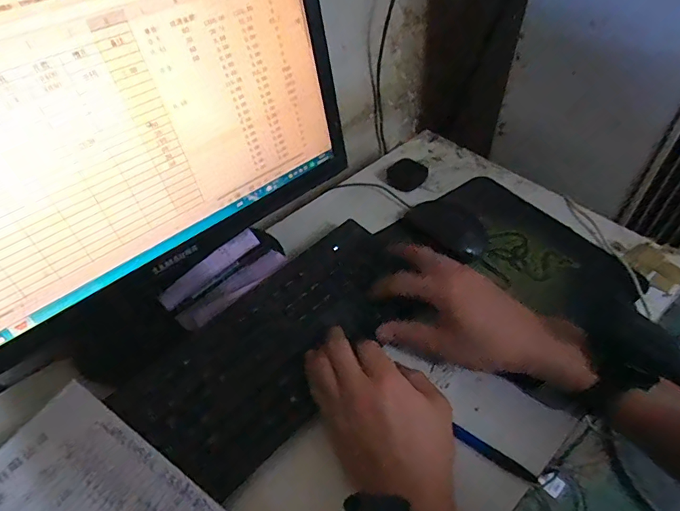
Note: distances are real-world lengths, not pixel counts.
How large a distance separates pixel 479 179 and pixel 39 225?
1.664 ft

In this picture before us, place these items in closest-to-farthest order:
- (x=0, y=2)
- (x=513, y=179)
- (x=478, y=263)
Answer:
(x=0, y=2) → (x=478, y=263) → (x=513, y=179)

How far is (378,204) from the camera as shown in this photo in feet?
1.937

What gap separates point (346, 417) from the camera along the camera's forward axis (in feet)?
1.170

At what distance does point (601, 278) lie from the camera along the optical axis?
484 mm

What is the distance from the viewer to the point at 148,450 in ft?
1.201

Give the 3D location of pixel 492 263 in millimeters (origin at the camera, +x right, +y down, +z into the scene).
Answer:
(176, 9, 519)

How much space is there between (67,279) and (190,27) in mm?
225

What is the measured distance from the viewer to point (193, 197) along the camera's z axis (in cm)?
41.7

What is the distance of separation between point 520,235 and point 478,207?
6.2 centimetres

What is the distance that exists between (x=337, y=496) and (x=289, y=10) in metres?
0.421

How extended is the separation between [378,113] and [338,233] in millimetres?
307

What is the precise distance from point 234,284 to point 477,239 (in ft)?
0.943

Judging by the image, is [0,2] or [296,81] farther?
[296,81]

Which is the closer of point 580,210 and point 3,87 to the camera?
point 3,87

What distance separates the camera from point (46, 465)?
35.8 centimetres

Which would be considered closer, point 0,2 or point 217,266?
point 0,2

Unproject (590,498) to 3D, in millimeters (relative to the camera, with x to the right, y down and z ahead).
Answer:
(556, 539, 992)

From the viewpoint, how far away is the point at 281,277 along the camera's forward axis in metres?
0.484

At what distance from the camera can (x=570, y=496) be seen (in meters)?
1.003

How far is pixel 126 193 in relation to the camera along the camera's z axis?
377mm

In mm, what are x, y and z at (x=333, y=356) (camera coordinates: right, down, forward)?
(-6, 87, 388)

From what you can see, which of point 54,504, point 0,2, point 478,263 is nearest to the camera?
point 0,2
